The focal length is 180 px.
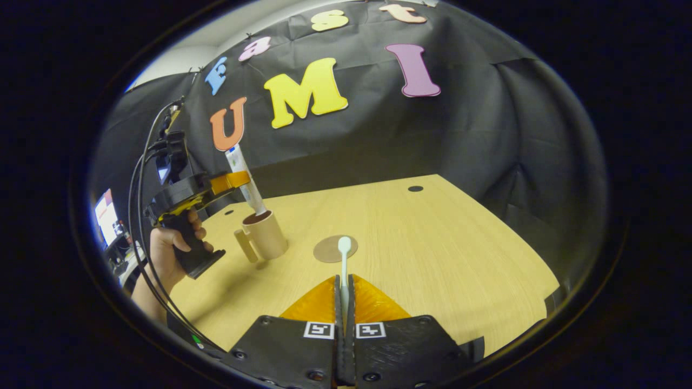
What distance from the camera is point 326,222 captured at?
0.464 m

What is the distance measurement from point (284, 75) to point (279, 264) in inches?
34.72

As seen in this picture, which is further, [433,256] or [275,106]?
[275,106]

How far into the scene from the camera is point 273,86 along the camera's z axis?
2.017 feet

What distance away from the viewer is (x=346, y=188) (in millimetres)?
734

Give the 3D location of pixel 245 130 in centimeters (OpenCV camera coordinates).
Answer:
(-53.7, -40.8, 72.4)

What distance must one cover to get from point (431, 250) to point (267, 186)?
2.612 feet

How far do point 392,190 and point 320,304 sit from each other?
0.562 metres

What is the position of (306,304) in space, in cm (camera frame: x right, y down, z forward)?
(-2.7, 7.8, 9.1)

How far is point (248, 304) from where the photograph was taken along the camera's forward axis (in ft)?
0.662

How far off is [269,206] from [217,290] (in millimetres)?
507

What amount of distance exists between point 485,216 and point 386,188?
1.278 feet

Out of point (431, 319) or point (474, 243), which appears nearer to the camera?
point (431, 319)

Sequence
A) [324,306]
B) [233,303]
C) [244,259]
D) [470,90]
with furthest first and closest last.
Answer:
[470,90] → [244,259] → [233,303] → [324,306]

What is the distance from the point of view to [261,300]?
215mm

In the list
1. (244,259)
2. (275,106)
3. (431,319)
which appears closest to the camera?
(431,319)

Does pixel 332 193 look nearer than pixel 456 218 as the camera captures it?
No

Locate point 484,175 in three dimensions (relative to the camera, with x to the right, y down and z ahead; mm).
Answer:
(594, -117, 572)

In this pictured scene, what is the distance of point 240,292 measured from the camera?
232 millimetres

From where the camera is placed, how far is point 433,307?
0.162 m

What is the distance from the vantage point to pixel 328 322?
0.240ft

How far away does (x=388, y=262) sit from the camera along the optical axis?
0.272 m

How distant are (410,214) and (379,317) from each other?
0.369 m
